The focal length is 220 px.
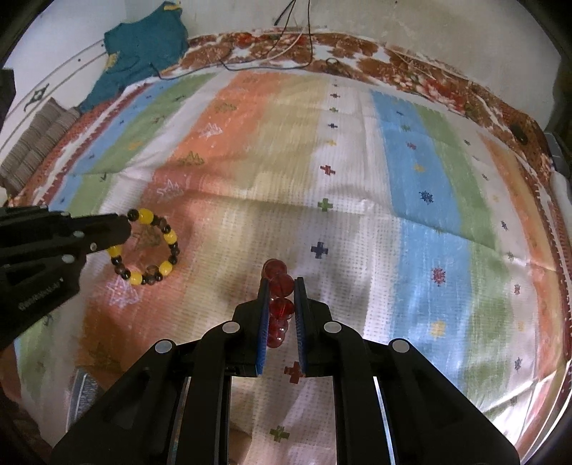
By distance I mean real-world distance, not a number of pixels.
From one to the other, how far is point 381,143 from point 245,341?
336mm

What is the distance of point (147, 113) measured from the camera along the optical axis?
0.359 meters

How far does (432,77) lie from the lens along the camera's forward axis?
18.16 inches

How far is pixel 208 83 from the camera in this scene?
1.331 ft

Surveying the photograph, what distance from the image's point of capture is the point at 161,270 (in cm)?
19.1

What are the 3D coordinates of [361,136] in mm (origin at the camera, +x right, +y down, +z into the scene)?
(119, -154, 308)

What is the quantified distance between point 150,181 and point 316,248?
23.7cm

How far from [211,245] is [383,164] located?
0.247m

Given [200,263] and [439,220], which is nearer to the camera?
[200,263]

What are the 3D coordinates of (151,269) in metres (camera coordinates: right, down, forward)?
(-0.140, 0.037, 0.198)

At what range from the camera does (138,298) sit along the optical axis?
0.183 metres

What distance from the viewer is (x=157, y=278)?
0.191 metres

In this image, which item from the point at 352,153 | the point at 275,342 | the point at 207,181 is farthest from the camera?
the point at 352,153

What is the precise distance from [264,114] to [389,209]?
25.1cm

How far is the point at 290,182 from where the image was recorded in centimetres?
25.3

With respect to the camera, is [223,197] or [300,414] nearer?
[300,414]

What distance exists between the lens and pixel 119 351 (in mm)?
151

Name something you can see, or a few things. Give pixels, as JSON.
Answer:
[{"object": "red bead bracelet", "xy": [280, 308]}]
